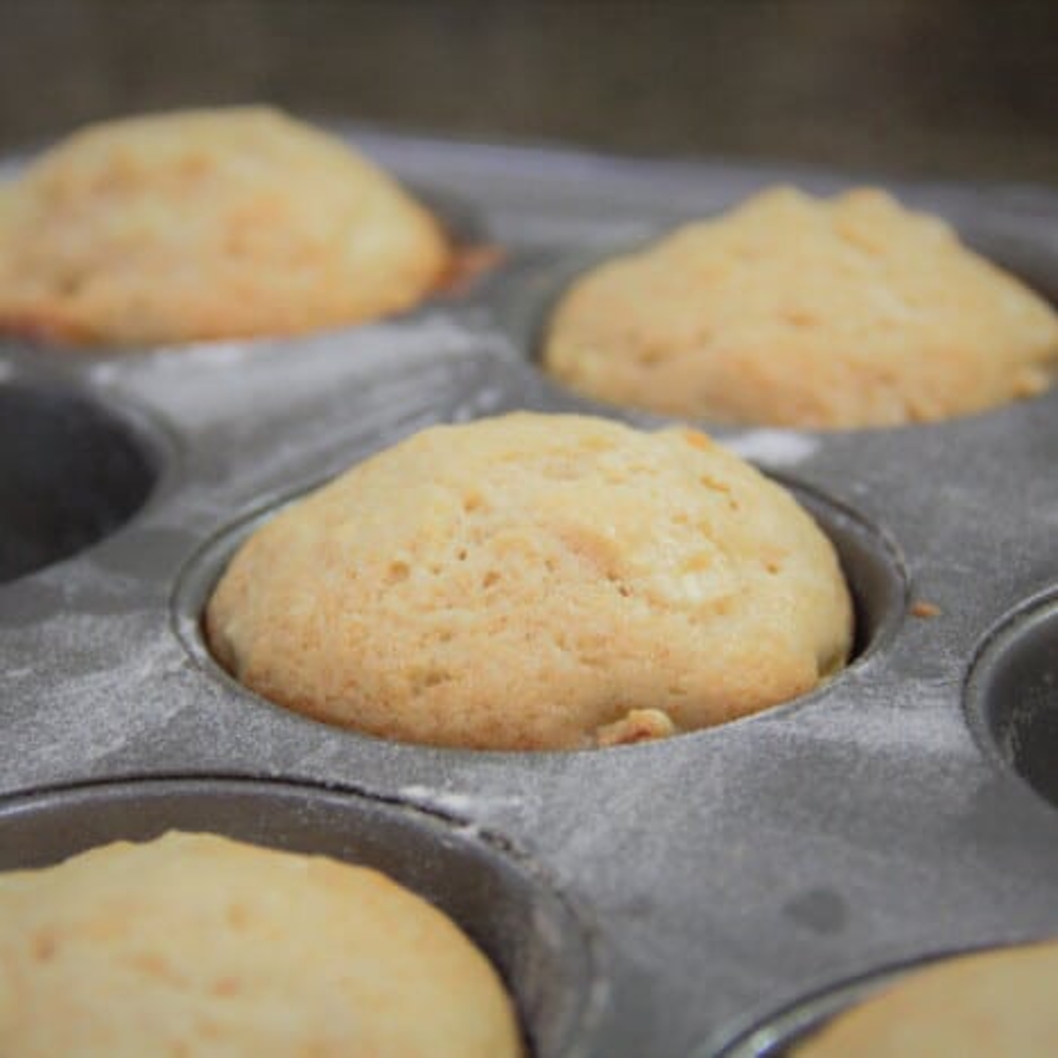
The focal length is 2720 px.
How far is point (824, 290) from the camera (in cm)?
34.0
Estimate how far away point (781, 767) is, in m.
0.253
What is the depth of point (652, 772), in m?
0.253
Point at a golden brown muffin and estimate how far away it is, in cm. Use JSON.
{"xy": [536, 591], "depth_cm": 27.2}
